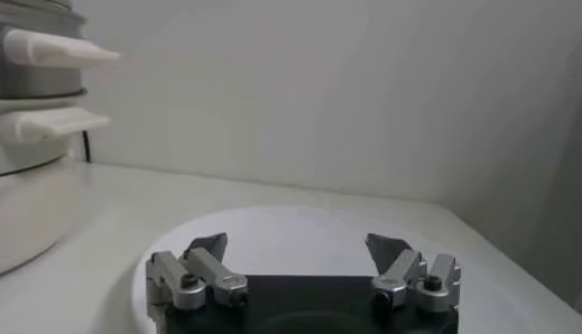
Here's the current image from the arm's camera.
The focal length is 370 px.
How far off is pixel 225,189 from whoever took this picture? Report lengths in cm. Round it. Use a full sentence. Pixel 225,189 sits 60 cm from the camera.
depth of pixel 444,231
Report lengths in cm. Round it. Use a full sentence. Pixel 444,231 is at a depth of 55 cm.
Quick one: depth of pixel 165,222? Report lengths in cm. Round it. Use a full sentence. The z-distance from the camera to pixel 165,222 is 45 cm.
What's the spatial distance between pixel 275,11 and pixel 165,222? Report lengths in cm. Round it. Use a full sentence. Pixel 275,11 and pixel 165,222 sit about 36 cm from each other.
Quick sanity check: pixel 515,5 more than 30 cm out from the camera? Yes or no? yes
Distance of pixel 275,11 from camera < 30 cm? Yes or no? no
